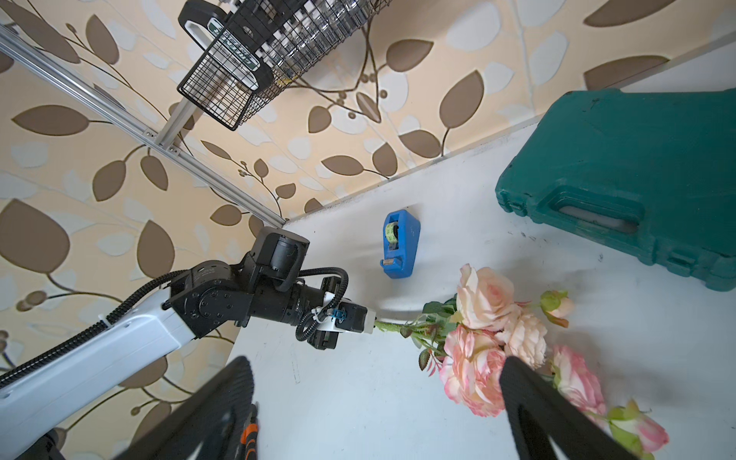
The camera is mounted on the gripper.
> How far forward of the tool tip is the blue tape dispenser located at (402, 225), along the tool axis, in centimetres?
36.9 centimetres.
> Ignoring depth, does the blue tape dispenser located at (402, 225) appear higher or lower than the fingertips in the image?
Higher.
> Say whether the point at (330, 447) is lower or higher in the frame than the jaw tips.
Lower.
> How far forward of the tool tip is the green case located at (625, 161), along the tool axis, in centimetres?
22.7 centimetres.
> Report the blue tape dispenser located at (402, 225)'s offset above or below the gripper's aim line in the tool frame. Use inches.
Down by 5.0 inches.
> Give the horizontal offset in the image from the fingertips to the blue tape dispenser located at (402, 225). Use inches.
Right by 2.0 inches.
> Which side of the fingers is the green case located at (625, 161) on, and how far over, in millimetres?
Right by 279 millimetres.
